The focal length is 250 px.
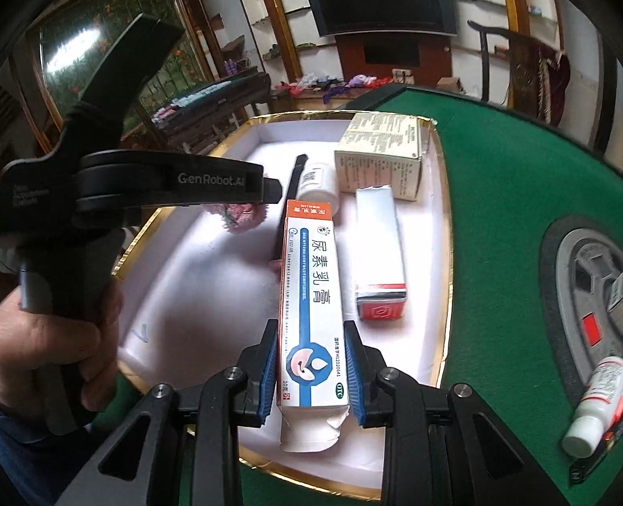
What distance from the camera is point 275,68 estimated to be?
2.212 meters

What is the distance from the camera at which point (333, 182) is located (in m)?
0.187

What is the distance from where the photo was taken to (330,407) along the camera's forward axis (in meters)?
0.087

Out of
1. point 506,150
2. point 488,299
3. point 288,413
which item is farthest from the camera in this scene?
point 506,150

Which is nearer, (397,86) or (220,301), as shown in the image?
(220,301)

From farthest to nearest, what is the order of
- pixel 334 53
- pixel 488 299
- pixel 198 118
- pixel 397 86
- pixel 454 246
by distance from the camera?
pixel 334 53
pixel 198 118
pixel 397 86
pixel 454 246
pixel 488 299

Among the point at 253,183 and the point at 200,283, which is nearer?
the point at 253,183

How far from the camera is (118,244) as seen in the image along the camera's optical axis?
8.7cm

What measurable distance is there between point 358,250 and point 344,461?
0.118 m

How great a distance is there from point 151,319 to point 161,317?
0.46 inches

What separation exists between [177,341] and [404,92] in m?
0.585

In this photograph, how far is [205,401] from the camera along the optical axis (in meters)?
0.061

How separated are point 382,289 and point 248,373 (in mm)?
77

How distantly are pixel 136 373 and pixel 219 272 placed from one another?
104mm

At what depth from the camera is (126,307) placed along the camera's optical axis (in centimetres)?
16.3

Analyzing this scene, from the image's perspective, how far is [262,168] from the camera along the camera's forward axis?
107 mm

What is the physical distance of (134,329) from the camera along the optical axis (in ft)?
0.535

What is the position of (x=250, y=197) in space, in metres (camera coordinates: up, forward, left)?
(0.024, 0.105, 0.027)

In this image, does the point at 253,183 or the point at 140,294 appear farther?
the point at 140,294

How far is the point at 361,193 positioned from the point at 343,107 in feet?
1.034

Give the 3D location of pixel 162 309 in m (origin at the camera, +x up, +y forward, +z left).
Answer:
(-0.045, 0.172, 0.121)

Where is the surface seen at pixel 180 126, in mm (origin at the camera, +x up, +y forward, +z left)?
(715, 1109, 724)

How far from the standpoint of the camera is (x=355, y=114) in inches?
9.73
